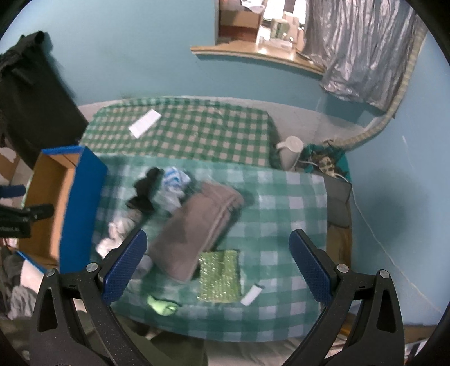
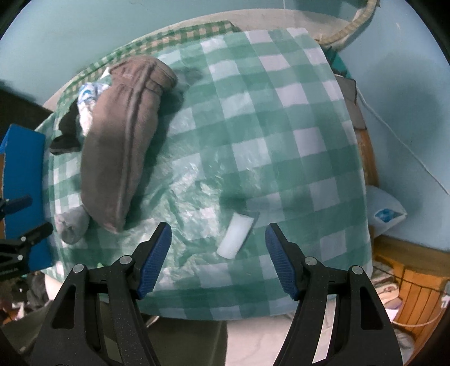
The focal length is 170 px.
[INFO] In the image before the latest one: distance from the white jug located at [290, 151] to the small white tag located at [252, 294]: 85.6 centimeters
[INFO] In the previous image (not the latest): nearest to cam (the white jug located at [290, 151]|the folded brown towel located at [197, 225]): The folded brown towel
